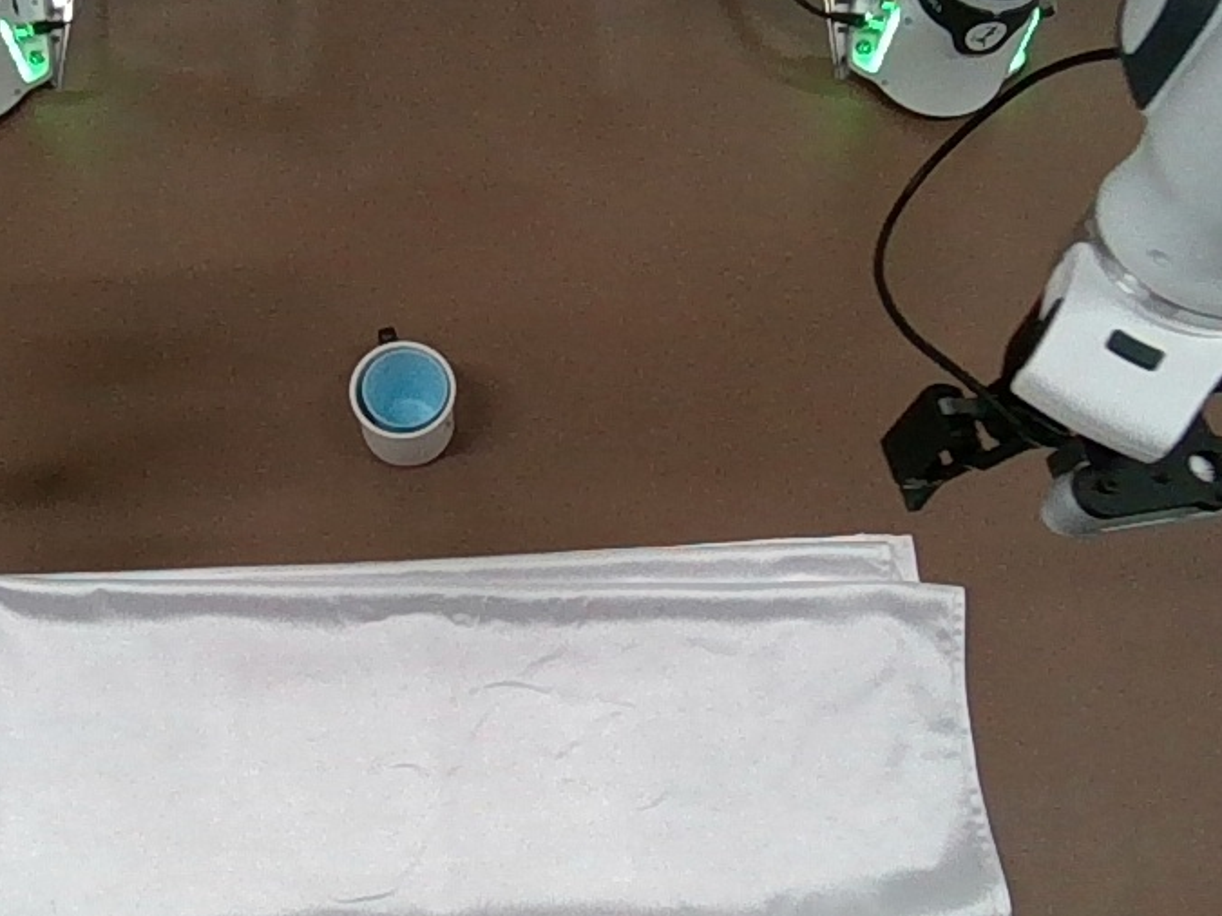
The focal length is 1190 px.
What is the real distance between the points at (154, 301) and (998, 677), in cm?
87.5
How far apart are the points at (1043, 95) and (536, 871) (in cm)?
95.6
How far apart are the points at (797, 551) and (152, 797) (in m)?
0.614
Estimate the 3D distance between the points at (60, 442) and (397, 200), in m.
0.418
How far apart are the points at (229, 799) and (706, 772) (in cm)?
41.3
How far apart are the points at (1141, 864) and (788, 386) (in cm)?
50.9
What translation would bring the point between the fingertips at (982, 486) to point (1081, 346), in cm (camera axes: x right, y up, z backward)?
-5.2, 5.4, 20.2
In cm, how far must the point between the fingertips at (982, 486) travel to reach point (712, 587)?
40.9
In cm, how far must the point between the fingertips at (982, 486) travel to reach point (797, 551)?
41.4
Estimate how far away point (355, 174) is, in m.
1.237
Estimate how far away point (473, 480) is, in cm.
113.1
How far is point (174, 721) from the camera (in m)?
1.056
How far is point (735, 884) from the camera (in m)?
0.995
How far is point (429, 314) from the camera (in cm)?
119.2
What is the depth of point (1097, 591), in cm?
108.4
